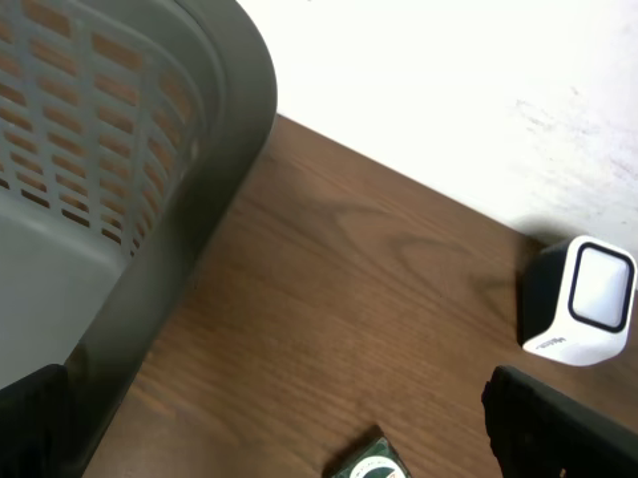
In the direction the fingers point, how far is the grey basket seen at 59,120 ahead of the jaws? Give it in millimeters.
around 187 mm
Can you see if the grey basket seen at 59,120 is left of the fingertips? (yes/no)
yes
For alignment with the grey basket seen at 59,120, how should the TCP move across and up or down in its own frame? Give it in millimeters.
left: 126 mm, up: 24 mm
